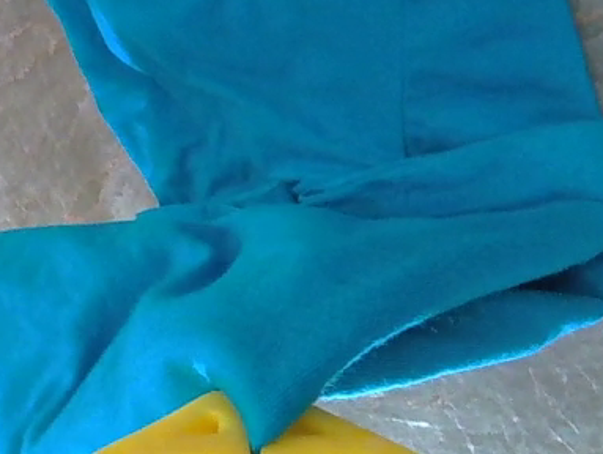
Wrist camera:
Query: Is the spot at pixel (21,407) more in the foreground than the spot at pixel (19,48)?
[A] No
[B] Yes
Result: [B]
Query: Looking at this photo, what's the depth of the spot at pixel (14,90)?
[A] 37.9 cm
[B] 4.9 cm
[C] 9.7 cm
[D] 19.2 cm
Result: [A]
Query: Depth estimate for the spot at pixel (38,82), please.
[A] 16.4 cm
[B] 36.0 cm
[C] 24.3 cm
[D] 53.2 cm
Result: [B]
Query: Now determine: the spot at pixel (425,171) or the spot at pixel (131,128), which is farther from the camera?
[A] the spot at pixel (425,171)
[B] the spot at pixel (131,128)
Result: [B]
